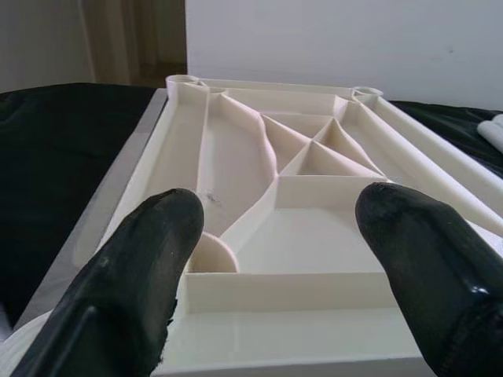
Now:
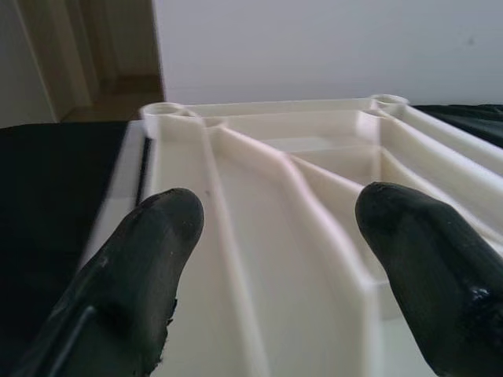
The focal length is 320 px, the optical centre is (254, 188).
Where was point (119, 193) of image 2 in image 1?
[141, 128]
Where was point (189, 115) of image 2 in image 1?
[201, 84]
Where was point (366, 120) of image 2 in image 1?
[338, 102]
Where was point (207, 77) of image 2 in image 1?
[222, 60]
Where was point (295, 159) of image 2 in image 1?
[265, 117]
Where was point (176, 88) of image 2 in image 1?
[197, 67]
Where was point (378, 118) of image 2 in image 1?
[347, 101]
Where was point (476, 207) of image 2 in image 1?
[385, 160]
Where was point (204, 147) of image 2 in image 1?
[206, 106]
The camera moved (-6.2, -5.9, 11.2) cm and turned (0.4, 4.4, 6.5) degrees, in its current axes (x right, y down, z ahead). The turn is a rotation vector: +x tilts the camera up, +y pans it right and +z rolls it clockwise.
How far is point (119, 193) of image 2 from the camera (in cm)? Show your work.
Same point in image 1: (141, 128)
Lens distortion: small
Corrected for the turn = (141, 128) rotated by (-0.4, -4.4, -6.5) degrees = (107, 143)
Shift in y = 143 - 193 = -50 px
Pixels from centre = 143 - 188 = -45 px
Depth = (focal length × move down - pixels from centre × move ahead) / shift = (320 × (-5.9) - (-45) × 11.2) / (-50) = (-1888 - (-504)) / (-50) = -1384 / (-50) = 27.7 cm
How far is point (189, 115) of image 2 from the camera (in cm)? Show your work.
Same point in image 1: (201, 84)
Lens distortion: small
Corrected for the turn = (201, 84) rotated by (-0.4, -4.4, -6.5) degrees = (164, 93)
Shift in x = 164 - 189 = -25 px
Pixels from centre = 164 - 254 = -90 px
Depth = (focal length × move right - pixels from centre × move ahead) / shift = (320 × (-6.2) - (-90) × 11.2) / (-25) = (-1984 - (-1008)) / (-25) = -976 / (-25) = 39.0 cm
